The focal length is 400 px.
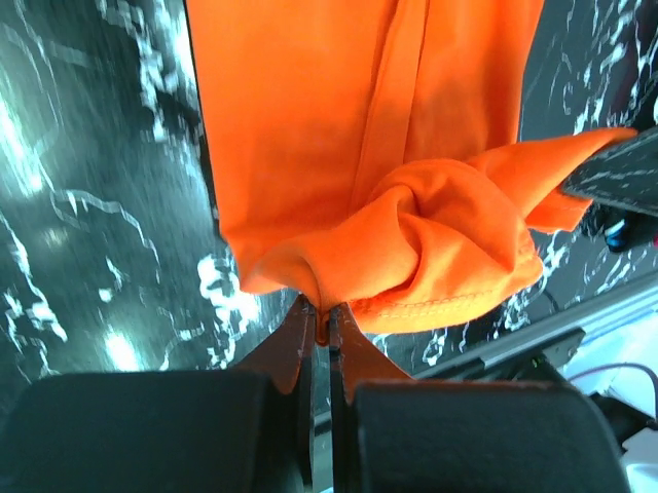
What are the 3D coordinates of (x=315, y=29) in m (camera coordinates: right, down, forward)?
(-0.007, -0.101, 0.182)

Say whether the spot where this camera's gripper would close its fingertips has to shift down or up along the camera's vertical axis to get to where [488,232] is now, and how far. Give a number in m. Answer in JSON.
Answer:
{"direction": "up", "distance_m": 0.026}

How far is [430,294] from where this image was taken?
0.15 m

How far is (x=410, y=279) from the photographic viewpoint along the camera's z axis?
0.15m

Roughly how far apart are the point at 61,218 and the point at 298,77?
0.430 feet

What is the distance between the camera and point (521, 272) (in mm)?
173

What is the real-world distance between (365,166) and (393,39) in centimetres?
6.5

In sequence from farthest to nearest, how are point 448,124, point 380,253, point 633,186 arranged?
1. point 448,124
2. point 633,186
3. point 380,253

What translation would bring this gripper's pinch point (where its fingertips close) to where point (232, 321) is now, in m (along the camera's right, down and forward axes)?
(-0.064, 0.029, 0.120)

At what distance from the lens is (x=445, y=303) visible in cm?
16.0

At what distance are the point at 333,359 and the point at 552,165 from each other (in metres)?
0.15

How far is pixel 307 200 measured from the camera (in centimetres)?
22.6

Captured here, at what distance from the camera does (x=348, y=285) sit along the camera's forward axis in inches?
5.22

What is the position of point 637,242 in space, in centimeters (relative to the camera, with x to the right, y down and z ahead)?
(31.2, -0.8, 40.2)

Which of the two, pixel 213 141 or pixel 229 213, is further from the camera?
pixel 229 213

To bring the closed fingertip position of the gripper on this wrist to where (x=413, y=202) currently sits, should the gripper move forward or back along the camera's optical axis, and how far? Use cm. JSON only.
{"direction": "forward", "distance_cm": 2.8}

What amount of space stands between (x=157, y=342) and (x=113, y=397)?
0.793 ft

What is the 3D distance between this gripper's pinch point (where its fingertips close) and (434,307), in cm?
4.4

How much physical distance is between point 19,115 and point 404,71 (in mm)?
175

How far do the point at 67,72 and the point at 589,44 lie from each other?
305mm

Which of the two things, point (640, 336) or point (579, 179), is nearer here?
point (579, 179)

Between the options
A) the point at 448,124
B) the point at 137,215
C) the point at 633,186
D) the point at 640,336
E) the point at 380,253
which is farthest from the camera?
the point at 640,336

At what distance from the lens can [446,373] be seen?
427 millimetres

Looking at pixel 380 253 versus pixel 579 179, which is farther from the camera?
pixel 579 179

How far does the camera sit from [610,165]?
0.561 feet

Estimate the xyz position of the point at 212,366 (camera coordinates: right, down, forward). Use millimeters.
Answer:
(-84, 82, 284)

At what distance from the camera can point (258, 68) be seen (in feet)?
0.59
